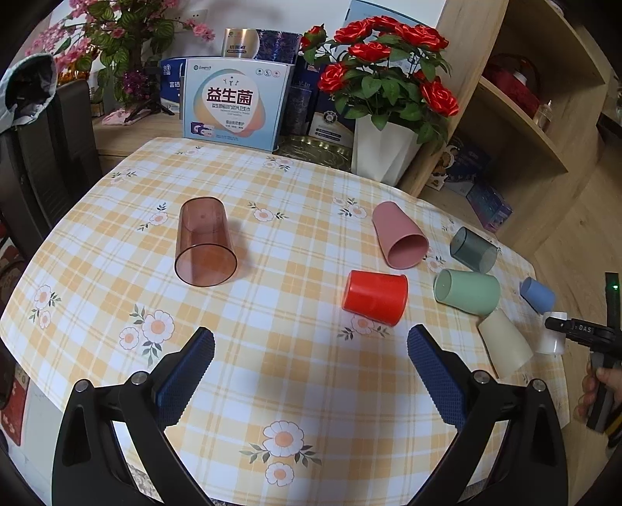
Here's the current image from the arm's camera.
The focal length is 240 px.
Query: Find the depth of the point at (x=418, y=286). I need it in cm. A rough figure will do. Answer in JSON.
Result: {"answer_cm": 35}
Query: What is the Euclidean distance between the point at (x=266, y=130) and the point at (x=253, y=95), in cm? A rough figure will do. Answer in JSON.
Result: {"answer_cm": 10}
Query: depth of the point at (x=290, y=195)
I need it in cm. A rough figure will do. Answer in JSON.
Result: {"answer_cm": 42}
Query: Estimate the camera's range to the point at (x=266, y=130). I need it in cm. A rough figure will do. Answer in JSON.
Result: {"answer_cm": 53}
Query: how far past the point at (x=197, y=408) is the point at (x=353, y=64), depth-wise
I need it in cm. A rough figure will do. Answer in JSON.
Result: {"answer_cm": 15}
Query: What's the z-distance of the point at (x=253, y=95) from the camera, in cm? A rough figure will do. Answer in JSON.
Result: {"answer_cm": 46}
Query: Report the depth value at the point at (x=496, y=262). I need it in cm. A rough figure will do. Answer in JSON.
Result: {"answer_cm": 49}
